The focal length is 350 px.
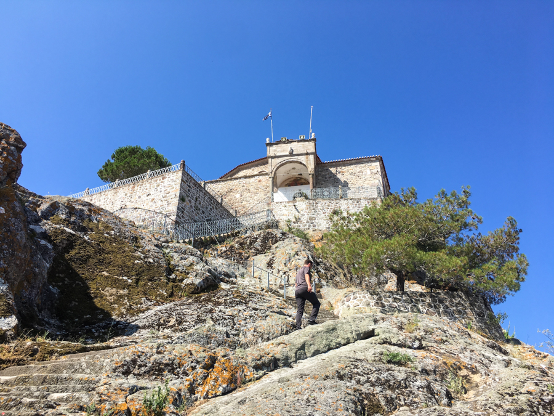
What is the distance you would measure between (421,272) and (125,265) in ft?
44.0

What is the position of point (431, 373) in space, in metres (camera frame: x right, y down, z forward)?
(2.35, 2.52, 5.37)

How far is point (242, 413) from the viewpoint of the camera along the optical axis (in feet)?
13.3

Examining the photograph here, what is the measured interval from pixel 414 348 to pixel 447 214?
26.5 feet

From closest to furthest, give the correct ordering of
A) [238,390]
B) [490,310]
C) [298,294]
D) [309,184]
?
[238,390] → [298,294] → [490,310] → [309,184]

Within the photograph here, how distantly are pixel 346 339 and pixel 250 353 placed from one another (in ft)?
6.73

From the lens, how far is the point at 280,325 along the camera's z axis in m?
7.75

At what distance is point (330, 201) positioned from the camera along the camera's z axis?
2511 centimetres

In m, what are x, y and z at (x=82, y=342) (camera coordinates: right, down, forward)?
(-3.61, 2.49, 6.54)

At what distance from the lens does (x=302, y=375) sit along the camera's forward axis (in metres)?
5.00

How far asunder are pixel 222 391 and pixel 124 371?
1382mm

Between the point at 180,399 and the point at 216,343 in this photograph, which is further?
the point at 216,343

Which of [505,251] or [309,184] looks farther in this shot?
[309,184]

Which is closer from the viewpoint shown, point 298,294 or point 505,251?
point 298,294

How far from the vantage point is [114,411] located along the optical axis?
396cm

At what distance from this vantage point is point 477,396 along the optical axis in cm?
484

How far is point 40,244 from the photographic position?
28.9 ft

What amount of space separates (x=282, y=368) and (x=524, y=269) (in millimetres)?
10059

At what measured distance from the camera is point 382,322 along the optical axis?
7668 mm

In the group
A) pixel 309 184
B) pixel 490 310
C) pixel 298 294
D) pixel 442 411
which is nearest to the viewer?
pixel 442 411

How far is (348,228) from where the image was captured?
1369cm

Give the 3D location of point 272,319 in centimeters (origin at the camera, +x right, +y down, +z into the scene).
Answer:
(-10, 253, 799)

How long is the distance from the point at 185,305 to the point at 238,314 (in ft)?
4.64
